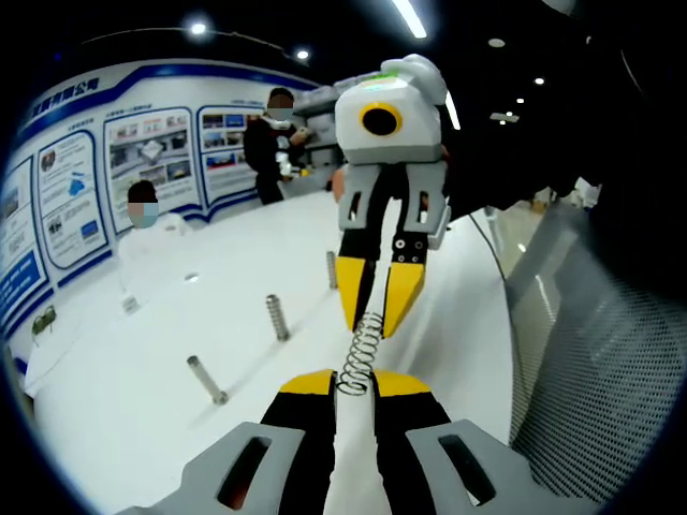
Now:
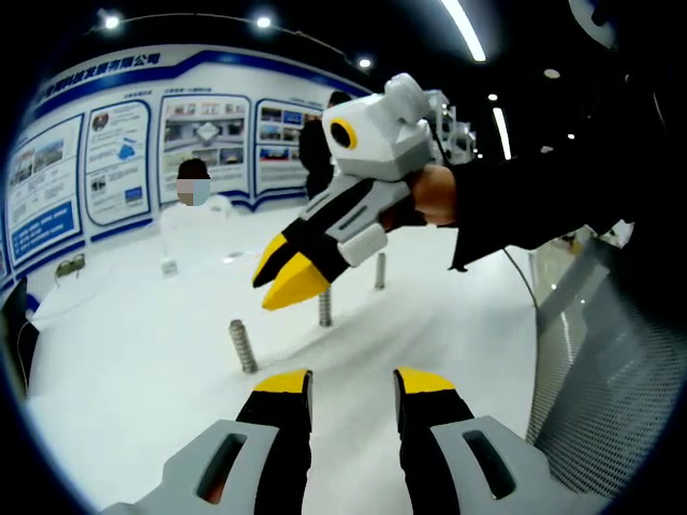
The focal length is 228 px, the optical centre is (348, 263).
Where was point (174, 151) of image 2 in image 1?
[122, 176]
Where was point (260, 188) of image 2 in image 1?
[211, 197]
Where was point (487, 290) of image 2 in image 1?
[450, 269]
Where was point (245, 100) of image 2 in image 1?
[185, 110]
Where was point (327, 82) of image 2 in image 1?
[266, 79]
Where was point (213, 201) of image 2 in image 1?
[166, 220]
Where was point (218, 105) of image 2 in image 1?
[159, 121]
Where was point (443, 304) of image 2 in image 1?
hidden
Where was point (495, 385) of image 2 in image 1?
[471, 375]
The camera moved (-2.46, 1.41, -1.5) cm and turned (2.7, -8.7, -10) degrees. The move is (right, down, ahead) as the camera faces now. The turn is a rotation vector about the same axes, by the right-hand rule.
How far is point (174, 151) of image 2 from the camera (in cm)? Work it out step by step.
Same point in image 1: (122, 176)
Lens distortion: too large to triangulate
Estimated depth ≈ 138.8 cm
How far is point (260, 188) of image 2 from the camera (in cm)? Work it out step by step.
Same point in image 1: (211, 197)
Lens distortion: too large to triangulate
Estimated depth ≈ 221.9 cm
